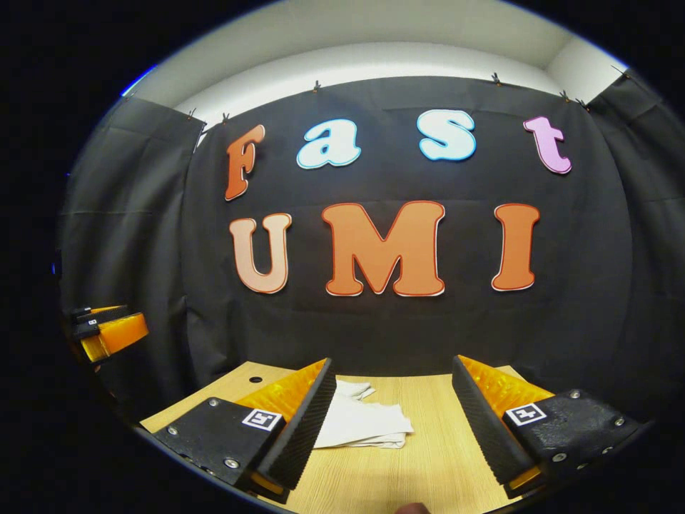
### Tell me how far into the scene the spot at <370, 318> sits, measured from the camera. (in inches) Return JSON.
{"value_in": 26.4}

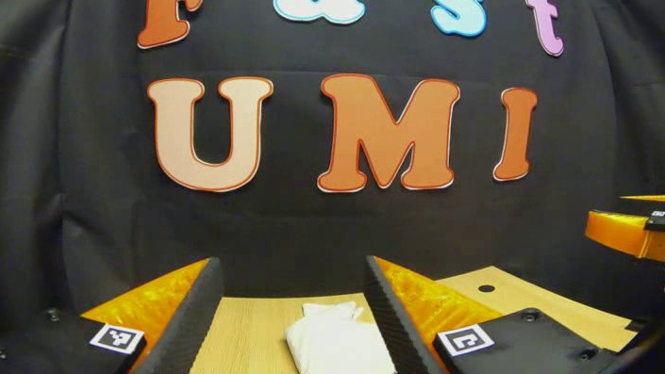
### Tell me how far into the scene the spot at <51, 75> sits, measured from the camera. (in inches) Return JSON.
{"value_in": 18.9}

